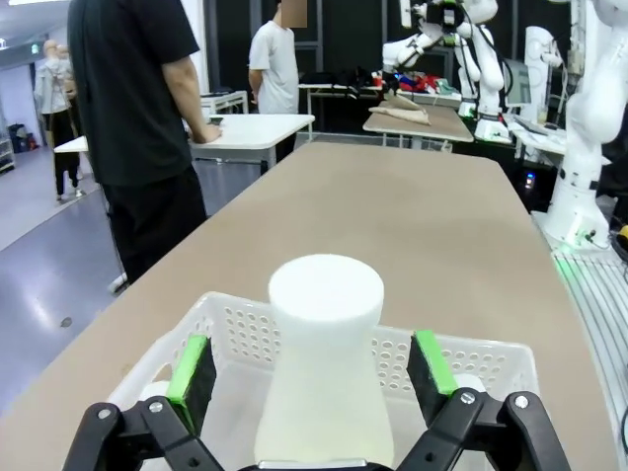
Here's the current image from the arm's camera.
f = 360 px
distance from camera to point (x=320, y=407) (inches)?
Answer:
Its depth is about 5.5 inches.
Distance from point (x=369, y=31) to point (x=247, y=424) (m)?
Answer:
Somewhere around 4.871 metres.
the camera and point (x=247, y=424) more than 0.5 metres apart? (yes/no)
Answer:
No.
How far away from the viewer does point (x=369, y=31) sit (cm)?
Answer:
It's roughly 414.2 centimetres from the lens.
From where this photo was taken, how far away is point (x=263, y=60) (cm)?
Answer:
I'd say 232.4 centimetres.
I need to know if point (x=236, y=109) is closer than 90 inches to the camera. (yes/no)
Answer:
No.
